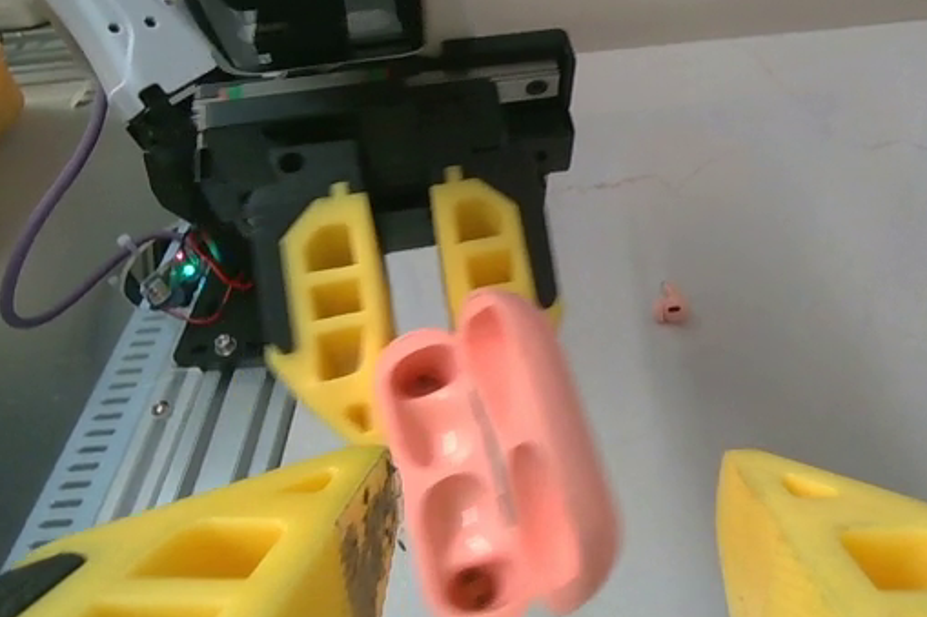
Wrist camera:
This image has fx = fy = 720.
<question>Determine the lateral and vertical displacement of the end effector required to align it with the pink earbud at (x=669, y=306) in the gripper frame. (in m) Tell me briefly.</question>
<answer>It's 0.070m right and 0.167m down.</answer>
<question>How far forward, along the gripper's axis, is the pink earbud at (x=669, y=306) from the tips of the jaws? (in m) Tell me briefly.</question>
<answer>0.298m forward.</answer>
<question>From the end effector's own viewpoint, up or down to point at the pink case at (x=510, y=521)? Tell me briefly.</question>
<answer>That's a move down.</answer>
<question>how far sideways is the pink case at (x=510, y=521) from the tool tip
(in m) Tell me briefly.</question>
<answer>It's 0.008m left.</answer>
